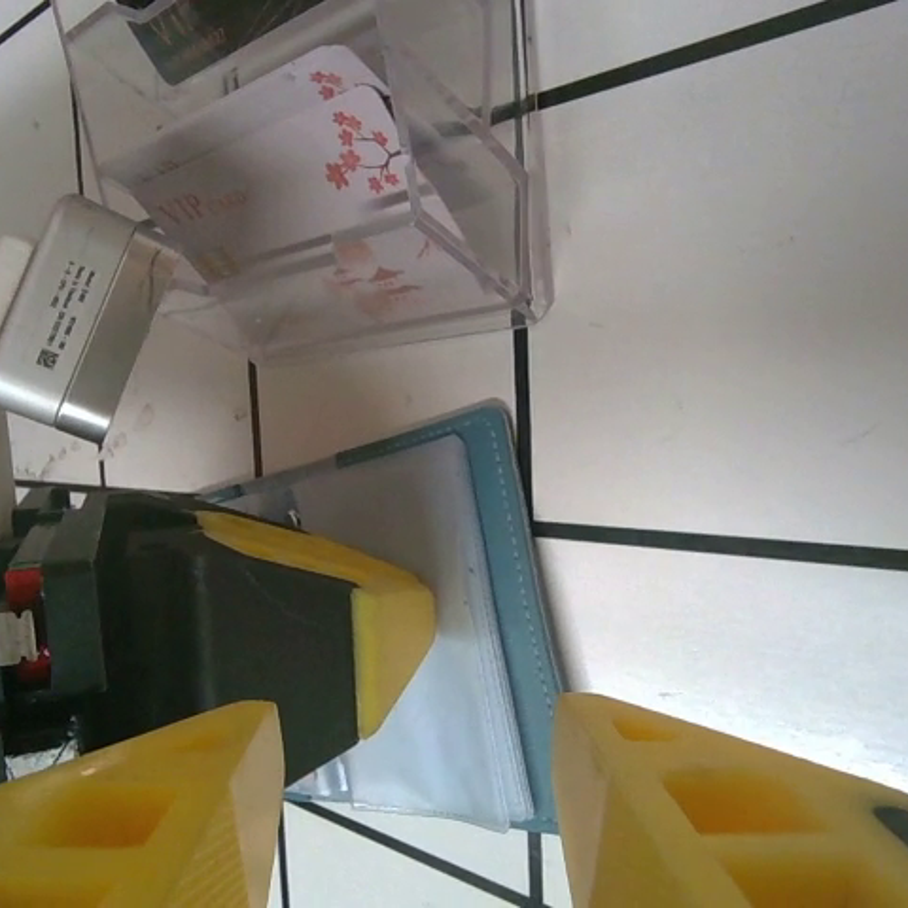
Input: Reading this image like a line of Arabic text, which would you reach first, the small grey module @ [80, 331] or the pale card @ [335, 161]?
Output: The pale card
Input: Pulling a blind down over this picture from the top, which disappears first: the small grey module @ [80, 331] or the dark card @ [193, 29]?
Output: The dark card
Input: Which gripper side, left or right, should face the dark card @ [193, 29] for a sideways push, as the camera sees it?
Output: Left
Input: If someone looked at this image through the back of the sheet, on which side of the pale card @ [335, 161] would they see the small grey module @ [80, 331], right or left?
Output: Right
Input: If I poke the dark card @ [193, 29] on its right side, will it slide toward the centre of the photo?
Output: No
